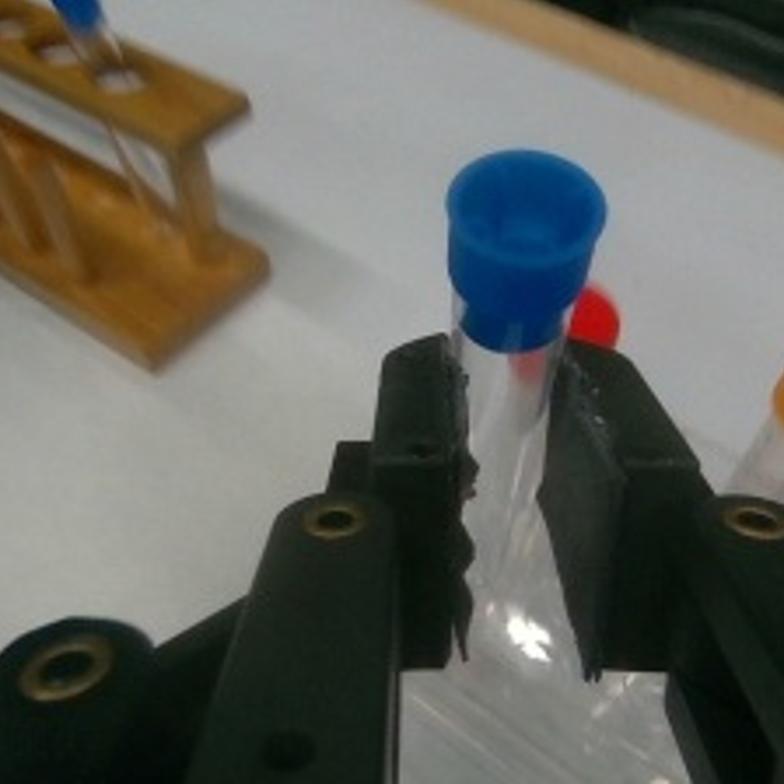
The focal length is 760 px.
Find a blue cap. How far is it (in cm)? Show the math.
Location: (526, 208)
Edges: (526, 152), (526, 348)
Span in the image = 348 - 152 = 196 px
Physical span ≈ 1.8 cm
Distance from the camera = focal length × physical span / span in the image = 760 × 1.8 / 196 = 7.0 cm
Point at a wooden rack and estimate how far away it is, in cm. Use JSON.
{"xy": [124, 253], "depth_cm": 30.6}
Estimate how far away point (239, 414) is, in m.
0.28
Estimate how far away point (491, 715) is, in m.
0.21
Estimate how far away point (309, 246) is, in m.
0.34
